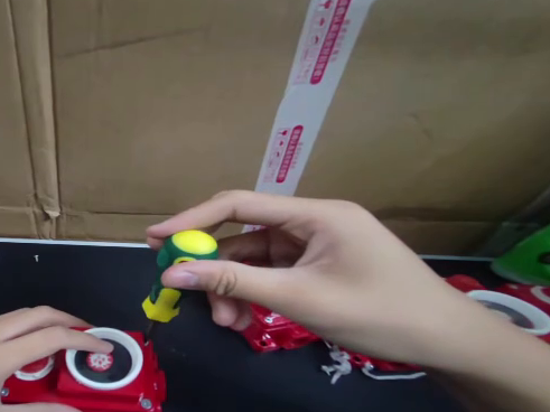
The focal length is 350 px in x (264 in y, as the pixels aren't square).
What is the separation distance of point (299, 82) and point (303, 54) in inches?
1.18

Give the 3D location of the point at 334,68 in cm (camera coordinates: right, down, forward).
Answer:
(4.4, -15.6, 36.9)

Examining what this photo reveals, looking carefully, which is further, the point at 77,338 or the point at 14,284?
the point at 14,284

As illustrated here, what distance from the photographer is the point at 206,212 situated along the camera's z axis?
0.598 ft

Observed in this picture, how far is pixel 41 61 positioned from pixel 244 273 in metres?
0.28

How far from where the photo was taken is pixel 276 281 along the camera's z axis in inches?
6.82

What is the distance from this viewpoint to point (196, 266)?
167mm

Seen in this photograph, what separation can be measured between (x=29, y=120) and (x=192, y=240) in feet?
0.81

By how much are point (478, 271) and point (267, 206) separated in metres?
0.52

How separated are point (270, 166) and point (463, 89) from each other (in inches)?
6.79

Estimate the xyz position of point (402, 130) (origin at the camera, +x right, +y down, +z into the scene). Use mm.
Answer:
(110, -97, 447)

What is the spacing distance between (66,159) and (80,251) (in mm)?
153

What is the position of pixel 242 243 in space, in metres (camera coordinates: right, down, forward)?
(-0.016, 0.028, 0.211)

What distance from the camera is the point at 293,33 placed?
33.4 cm

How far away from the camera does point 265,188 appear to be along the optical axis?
0.44 m

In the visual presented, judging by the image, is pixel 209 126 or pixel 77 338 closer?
pixel 77 338

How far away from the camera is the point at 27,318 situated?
0.630 feet

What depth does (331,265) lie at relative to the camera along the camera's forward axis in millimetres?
179

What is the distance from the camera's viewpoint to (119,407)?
210 mm

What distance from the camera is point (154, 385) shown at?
244 mm
